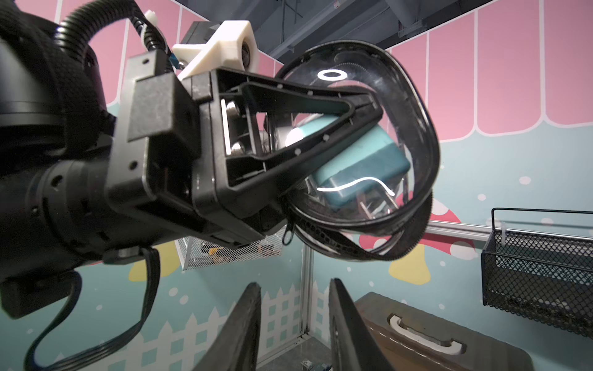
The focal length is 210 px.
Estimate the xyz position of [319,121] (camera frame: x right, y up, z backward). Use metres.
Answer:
(0.014, 0.028, -0.107)

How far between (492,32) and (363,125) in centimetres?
67.2

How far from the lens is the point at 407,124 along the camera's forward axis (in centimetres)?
10.1

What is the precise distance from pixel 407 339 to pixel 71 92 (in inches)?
22.13

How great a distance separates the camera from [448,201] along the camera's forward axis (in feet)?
1.714

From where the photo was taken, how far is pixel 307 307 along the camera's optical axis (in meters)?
0.816

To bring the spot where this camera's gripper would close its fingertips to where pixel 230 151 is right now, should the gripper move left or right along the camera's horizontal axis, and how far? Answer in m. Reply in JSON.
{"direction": "left", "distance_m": 0.024}

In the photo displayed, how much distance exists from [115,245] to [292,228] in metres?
0.085

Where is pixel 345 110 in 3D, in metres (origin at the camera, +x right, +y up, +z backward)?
(0.026, 0.032, -0.101)

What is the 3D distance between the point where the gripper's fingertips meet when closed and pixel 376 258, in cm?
4.4

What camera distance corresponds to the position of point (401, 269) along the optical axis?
0.587 metres

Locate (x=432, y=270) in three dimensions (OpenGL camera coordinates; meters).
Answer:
(0.364, -0.217, -0.532)

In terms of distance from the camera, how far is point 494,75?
1.579 ft

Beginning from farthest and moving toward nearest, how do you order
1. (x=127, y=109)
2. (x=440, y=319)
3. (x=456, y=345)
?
(x=440, y=319), (x=456, y=345), (x=127, y=109)

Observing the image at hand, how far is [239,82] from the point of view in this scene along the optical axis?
102 millimetres

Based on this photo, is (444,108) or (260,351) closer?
(444,108)

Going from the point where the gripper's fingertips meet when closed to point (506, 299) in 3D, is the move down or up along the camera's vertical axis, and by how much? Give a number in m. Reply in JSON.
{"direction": "down", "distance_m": 0.117}

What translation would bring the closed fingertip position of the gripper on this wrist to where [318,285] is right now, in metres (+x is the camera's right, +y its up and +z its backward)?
(0.104, -0.329, -0.708)

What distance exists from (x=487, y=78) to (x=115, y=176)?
0.709 m

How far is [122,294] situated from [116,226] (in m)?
0.516

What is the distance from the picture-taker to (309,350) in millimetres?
681

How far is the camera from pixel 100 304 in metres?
0.434

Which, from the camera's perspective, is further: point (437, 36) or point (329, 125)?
point (437, 36)

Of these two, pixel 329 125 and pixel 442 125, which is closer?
pixel 329 125

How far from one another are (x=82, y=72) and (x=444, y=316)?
2.353ft

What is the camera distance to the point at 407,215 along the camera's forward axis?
0.085 metres

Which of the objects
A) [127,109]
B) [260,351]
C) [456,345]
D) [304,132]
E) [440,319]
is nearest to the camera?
[127,109]
